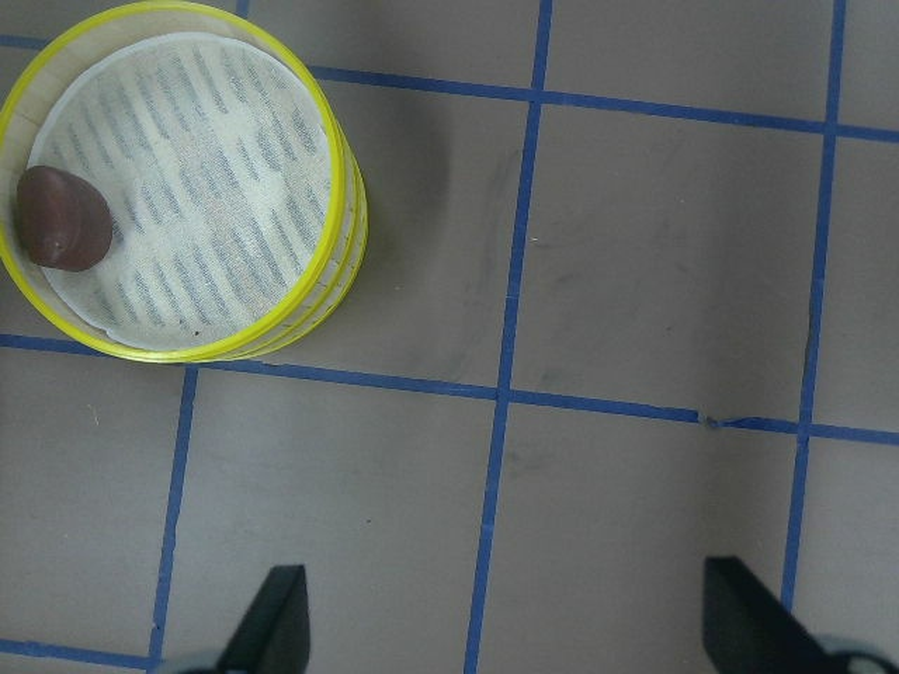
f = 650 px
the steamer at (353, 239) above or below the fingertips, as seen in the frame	Above
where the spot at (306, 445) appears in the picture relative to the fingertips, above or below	Above
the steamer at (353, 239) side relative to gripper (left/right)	Left
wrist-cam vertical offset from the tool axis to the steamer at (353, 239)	Up by 0.099 meters
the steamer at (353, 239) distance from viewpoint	0.457 meters
